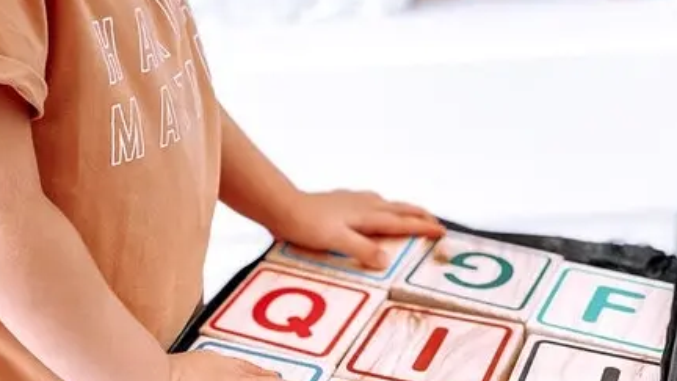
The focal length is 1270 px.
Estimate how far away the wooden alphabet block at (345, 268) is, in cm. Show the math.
Edges: (264, 257), (426, 250)
Actual size ≈ 10.4 cm
Apparent size = sqrt((426 - 264)^2 + (257 - 250)^2) = 162 px
Depth = focal length * actual size / apparent size = 1270 * 10.4 / 162 = 81.5 cm
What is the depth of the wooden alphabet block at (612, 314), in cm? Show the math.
Edges: (538, 307), (667, 337)
Actual size ≈ 7.8 cm
Apparent size = sqrt((667 - 538)^2 + (337 - 307)^2) = 132 px
Depth = focal length * actual size / apparent size = 1270 * 7.8 / 132 = 75.0 cm
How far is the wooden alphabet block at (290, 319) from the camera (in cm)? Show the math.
Edges: (198, 344), (383, 293)
Actual size ≈ 11.3 cm
Apparent size = sqrt((383 - 198)^2 + (344 - 293)^2) = 192 px
Depth = focal length * actual size / apparent size = 1270 * 11.3 / 192 = 74.7 cm
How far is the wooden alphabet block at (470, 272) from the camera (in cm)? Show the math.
Edges: (401, 283), (559, 257)
Actual size ≈ 10.0 cm
Apparent size = sqrt((559 - 401)^2 + (283 - 257)^2) = 160 px
Depth = focal length * actual size / apparent size = 1270 * 10.0 / 160 = 79.4 cm
